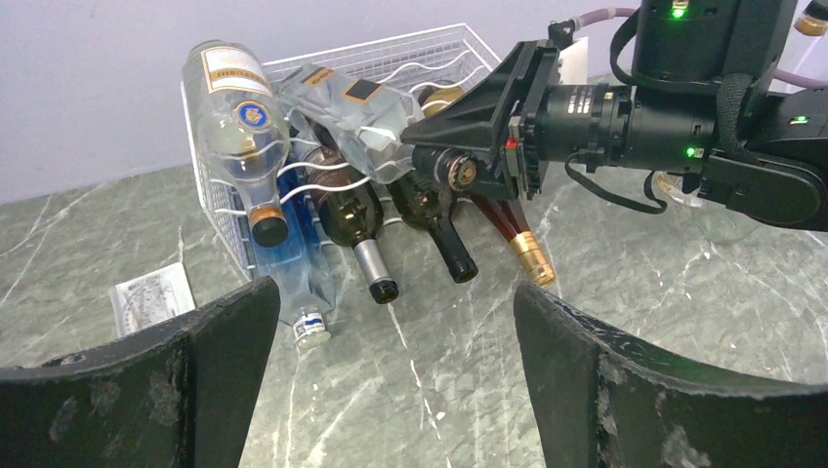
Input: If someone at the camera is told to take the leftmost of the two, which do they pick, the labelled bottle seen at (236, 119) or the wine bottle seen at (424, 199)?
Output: the labelled bottle
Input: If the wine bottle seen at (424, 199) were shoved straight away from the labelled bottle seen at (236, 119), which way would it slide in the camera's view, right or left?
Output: right
